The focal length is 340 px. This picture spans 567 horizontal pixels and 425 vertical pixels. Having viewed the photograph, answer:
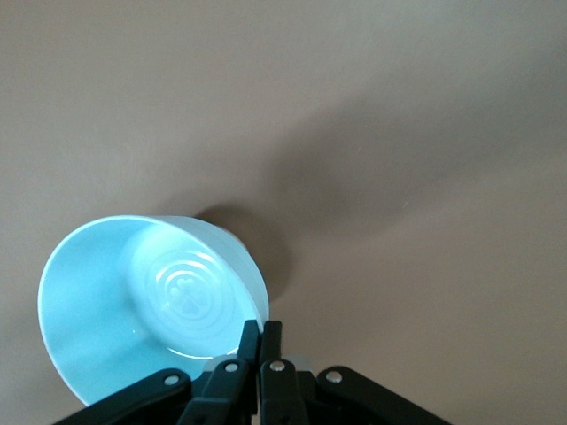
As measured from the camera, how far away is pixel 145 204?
0.335 metres

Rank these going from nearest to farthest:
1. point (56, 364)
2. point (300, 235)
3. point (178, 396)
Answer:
point (178, 396), point (56, 364), point (300, 235)

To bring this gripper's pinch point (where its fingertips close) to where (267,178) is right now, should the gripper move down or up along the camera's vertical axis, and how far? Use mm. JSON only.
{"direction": "up", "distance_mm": 93}

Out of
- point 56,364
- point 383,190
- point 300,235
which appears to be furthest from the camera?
point 300,235

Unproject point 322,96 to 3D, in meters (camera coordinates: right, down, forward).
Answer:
(0.031, -0.100, 0.290)

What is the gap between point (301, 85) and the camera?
28.8cm

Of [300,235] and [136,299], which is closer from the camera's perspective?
[136,299]

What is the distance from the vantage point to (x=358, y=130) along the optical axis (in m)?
0.297

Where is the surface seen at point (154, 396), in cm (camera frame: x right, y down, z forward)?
(-3.9, 5.4, 10.1)

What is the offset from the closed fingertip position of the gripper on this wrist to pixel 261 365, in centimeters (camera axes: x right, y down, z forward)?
(0.2, -0.6, -4.2)

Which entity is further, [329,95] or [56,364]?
[329,95]

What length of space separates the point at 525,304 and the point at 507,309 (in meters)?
0.018

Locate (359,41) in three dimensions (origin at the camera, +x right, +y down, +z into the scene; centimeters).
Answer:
(5.9, -13.9, 27.3)

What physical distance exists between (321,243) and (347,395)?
0.786 ft

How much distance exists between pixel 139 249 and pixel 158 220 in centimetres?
4.1

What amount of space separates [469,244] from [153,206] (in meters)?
0.307

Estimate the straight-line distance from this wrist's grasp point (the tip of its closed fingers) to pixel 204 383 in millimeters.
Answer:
52

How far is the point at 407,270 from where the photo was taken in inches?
13.34

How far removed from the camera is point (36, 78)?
0.991 ft

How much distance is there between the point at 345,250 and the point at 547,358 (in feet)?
0.809

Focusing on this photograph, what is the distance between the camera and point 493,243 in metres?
0.321

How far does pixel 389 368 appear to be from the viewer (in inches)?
15.08

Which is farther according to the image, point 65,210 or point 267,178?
point 65,210

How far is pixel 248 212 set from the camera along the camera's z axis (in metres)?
0.331

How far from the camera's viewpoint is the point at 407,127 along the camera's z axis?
29.3 cm

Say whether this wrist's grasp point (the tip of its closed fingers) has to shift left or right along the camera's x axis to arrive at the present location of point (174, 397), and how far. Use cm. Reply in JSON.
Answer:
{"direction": "left", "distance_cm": 2.3}

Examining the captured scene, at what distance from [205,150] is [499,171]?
0.262 meters
